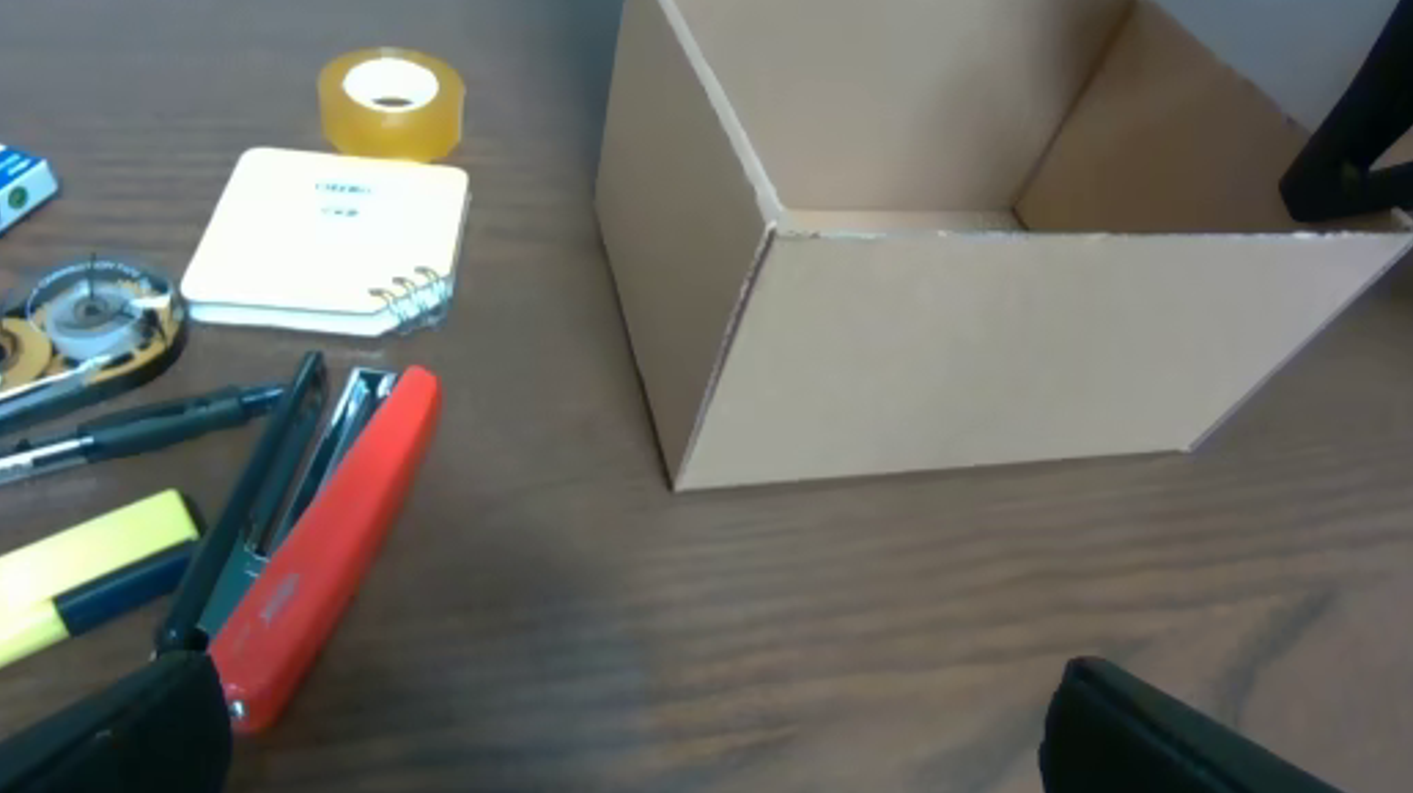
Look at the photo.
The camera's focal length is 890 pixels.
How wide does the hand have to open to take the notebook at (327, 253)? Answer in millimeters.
I'd put it at 80 millimeters.
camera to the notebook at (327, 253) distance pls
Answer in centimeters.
28.7 centimeters from the camera.
